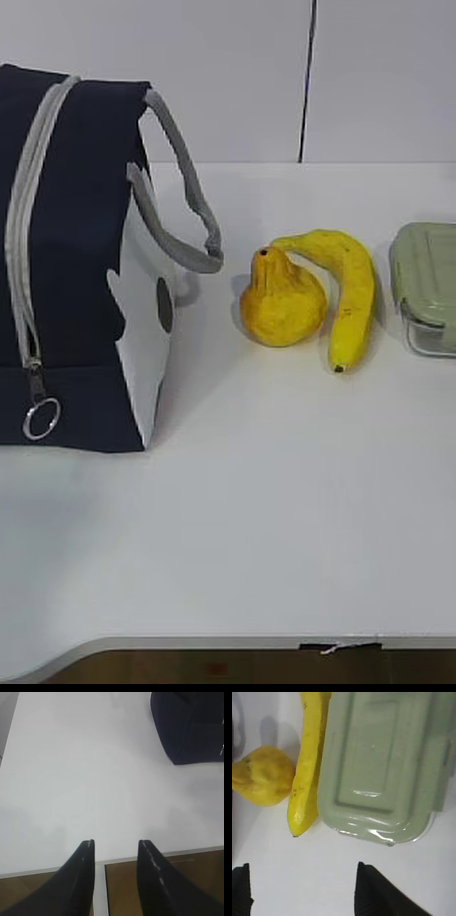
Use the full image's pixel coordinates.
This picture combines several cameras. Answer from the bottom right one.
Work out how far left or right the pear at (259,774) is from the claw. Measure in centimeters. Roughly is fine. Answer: 4 cm left, more or less.
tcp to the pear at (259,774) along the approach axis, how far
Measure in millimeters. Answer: About 211 mm along the axis.
